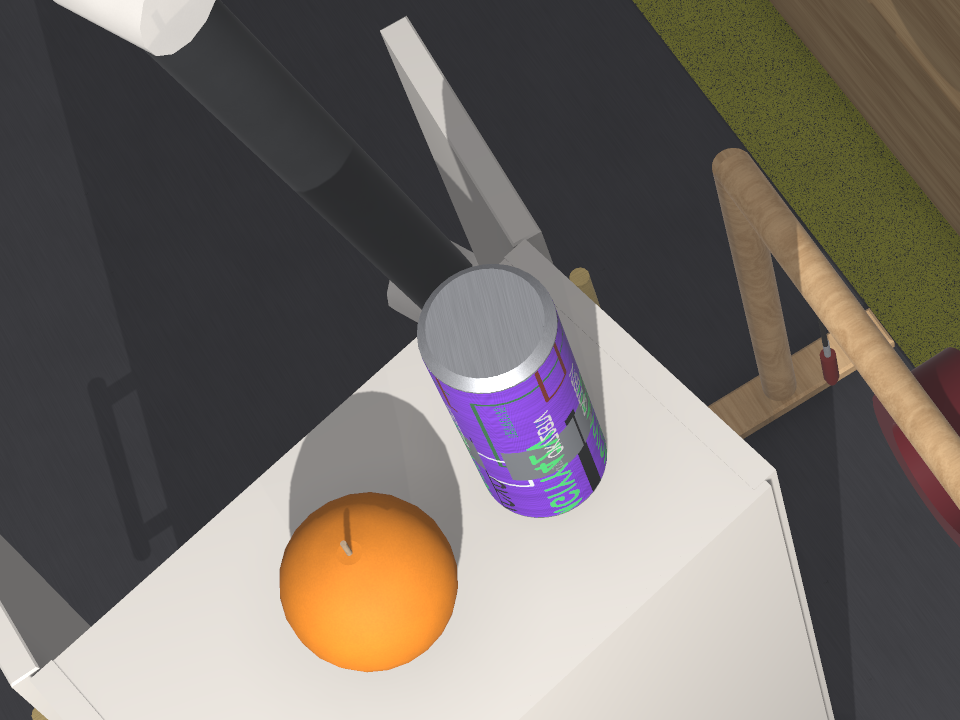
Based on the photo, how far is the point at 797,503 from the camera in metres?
1.719

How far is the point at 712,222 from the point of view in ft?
5.962

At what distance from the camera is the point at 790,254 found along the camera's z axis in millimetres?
1434

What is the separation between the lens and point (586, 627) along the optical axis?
105.7 centimetres

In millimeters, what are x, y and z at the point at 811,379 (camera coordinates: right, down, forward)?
(219, 13, 1741)

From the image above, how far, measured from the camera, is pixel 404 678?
1.063 meters

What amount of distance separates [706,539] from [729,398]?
68.8cm

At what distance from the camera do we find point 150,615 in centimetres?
109.6

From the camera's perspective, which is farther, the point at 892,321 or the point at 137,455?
the point at 892,321

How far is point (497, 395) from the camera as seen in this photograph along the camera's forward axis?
96.7 centimetres

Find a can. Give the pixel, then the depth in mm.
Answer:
(513, 389), 966 mm

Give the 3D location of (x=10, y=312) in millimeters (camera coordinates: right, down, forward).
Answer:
(-338, -34, 1895)

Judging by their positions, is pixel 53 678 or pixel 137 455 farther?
pixel 137 455

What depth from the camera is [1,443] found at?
6.073ft

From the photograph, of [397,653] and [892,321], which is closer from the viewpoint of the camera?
[397,653]

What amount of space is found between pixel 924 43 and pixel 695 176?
2.515 ft

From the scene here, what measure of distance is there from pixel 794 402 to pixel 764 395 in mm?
20

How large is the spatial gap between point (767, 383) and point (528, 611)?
679mm
